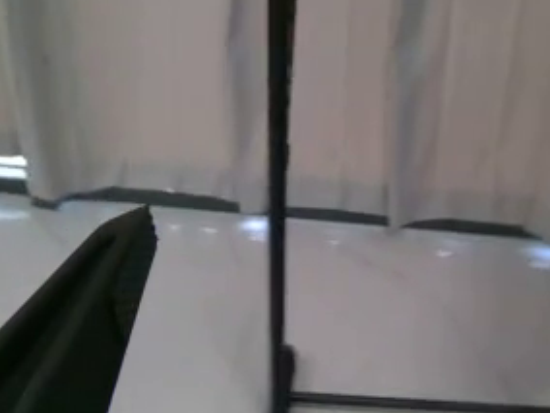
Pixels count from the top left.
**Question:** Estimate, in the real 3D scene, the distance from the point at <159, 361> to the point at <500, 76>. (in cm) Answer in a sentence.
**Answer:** The estimated distance from the point at <500, 76> to the point at <159, 361> is 105.5 cm.

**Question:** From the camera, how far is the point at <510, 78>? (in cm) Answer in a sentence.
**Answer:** The point at <510, 78> sits 153.7 cm from the camera.

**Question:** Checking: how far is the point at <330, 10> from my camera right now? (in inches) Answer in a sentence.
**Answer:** The distance between the lens and the point at <330, 10> is 60.3 in.

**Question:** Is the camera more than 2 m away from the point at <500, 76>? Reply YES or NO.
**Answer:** NO

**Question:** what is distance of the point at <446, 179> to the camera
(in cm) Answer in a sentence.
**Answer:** The distance from the camera to the point at <446, 179> is 167.4 cm.

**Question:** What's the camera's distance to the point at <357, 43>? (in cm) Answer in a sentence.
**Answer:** Seen from the camera, the point at <357, 43> lies at a depth of 155.8 cm.

